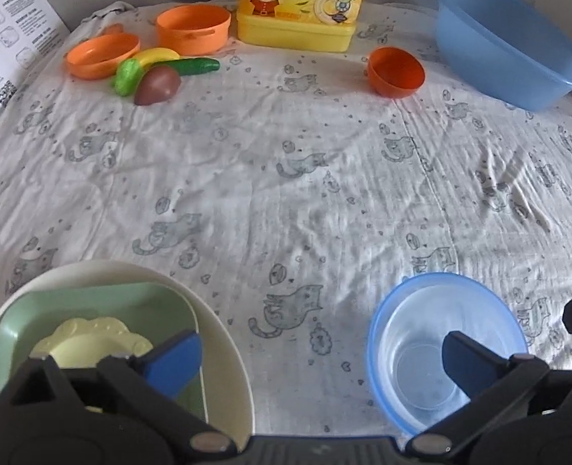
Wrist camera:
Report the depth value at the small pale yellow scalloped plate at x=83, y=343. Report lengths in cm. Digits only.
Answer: 19.8
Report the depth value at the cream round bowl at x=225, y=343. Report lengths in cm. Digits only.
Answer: 19.8
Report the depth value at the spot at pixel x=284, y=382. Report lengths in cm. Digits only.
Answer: 20.9
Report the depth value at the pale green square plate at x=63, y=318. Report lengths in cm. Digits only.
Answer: 20.7
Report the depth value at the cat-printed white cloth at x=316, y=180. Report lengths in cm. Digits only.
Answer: 30.4
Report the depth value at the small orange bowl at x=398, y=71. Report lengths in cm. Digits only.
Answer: 38.9
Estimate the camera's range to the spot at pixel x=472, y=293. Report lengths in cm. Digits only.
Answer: 20.9
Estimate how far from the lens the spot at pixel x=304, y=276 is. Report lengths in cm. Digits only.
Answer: 25.0
